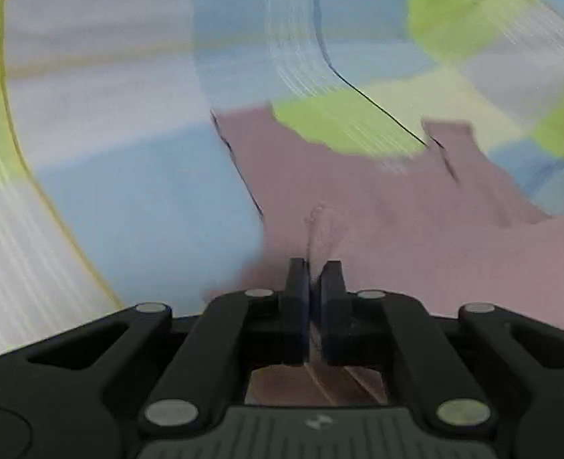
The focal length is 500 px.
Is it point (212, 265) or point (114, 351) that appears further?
point (212, 265)

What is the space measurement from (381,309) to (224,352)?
3.7 centimetres

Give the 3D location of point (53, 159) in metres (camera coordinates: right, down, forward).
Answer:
(-0.157, -0.042, 0.312)

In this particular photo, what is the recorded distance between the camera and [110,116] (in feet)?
1.136

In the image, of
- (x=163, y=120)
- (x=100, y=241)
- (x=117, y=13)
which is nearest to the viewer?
(x=100, y=241)

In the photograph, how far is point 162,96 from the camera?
14.91 inches

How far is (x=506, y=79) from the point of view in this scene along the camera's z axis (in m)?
0.573

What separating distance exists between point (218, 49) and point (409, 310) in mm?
378

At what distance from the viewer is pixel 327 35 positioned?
0.527 m

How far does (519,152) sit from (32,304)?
0.497 meters

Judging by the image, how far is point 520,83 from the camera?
0.565 metres

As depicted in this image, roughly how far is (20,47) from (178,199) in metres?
0.148

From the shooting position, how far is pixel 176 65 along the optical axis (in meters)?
0.389

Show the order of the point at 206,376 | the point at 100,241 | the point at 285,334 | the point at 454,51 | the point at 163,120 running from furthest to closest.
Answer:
the point at 454,51, the point at 163,120, the point at 100,241, the point at 285,334, the point at 206,376

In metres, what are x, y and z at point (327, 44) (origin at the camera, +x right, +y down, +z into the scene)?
(0.050, -0.207, 0.528)

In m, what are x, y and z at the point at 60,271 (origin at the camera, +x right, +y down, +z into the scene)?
(-0.124, 0.027, 0.258)

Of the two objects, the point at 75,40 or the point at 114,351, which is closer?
the point at 114,351

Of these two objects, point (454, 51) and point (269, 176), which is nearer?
point (269, 176)

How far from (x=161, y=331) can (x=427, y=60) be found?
60.3 cm

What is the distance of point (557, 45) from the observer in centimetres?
54.0

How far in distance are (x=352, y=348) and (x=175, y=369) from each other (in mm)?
40

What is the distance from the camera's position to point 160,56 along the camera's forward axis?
37.5 centimetres

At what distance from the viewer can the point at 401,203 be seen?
389 mm
